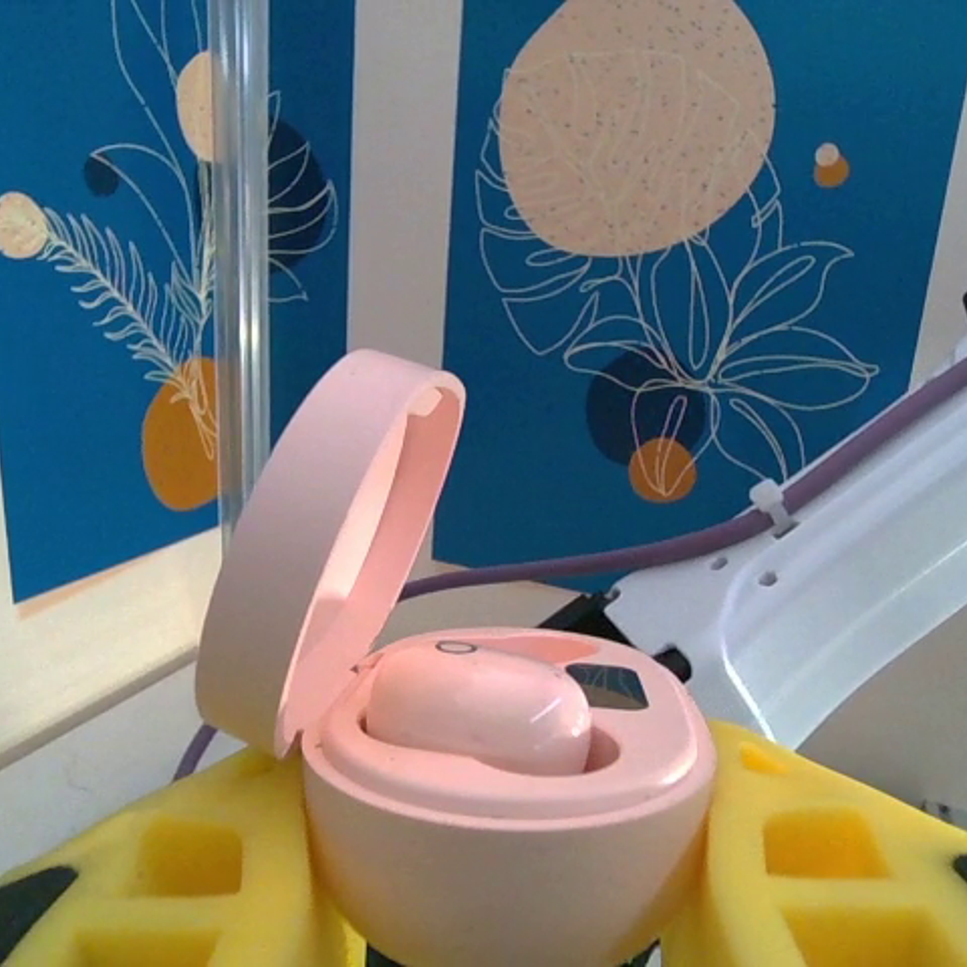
the glossy pale pink earbud actual length:
2.0 cm
camera-to-pink charging case distance:
6.0 cm
the glossy pale pink earbud depth value:
6.7 cm
